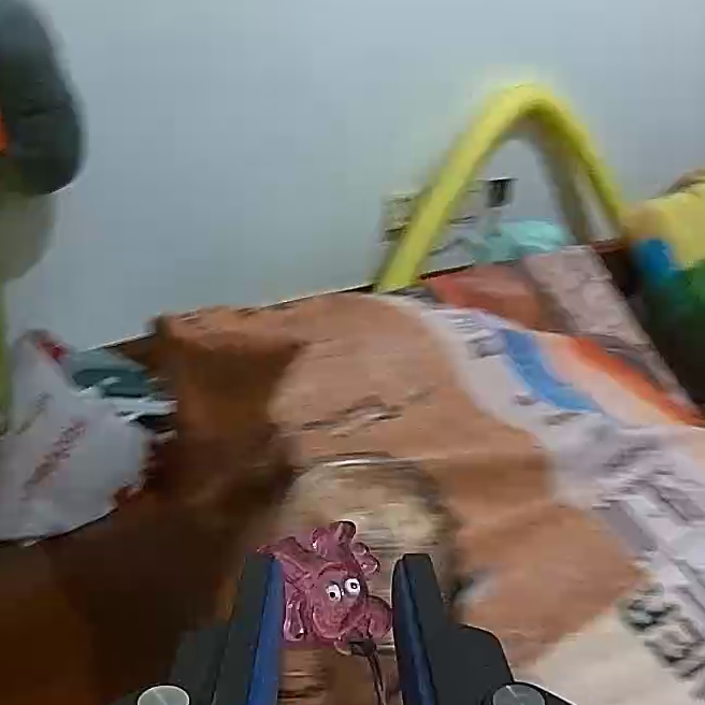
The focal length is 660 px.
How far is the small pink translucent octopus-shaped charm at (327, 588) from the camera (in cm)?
13.2
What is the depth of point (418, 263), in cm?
127.7
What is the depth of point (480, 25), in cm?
109.9
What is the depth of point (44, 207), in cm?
101.1
